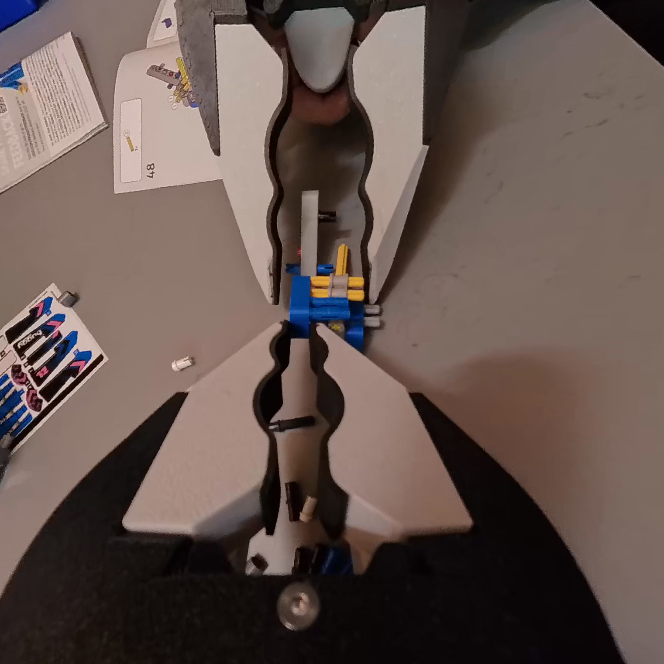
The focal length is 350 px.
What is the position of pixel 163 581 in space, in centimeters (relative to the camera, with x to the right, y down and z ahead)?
(-2.6, 3.8, 4.8)

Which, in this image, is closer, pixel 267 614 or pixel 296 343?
pixel 267 614

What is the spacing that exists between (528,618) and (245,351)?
9.2cm

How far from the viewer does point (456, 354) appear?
0.162 meters

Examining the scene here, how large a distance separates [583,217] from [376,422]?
155mm

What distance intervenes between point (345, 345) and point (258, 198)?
0.074 metres

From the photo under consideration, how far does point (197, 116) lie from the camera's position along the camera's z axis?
23.4 centimetres

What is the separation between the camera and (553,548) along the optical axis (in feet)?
0.201

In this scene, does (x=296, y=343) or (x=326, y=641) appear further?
(x=296, y=343)

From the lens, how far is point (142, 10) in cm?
31.7

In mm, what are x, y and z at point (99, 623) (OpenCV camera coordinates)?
(-32, 40, 42)

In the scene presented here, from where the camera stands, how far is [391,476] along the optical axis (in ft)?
0.237

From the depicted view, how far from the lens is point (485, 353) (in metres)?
0.160

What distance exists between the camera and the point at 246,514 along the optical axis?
2.51 inches

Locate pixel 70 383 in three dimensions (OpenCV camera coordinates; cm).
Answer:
(-15.2, 3.1, 18.8)

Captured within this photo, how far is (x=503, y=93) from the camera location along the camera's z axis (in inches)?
8.39

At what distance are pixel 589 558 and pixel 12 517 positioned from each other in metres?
0.263

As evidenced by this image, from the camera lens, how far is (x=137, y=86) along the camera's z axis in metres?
0.245

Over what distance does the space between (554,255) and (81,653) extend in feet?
0.661

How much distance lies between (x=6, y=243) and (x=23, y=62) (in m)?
0.180
